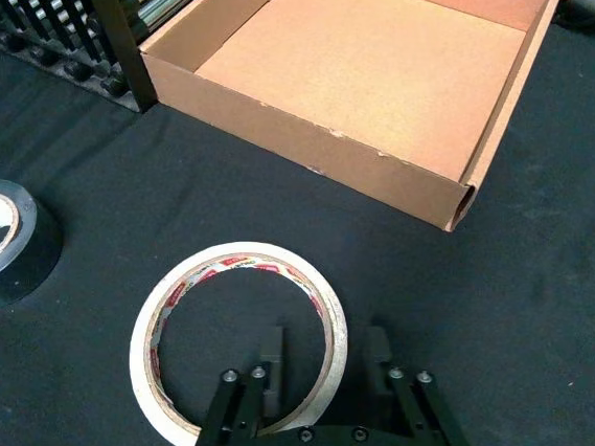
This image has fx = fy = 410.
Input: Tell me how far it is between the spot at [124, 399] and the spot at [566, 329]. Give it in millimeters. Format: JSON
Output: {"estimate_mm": 197}
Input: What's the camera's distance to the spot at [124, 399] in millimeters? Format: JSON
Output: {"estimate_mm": 175}
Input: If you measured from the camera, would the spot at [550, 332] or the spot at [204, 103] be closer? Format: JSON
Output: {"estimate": "spot at [550, 332]"}
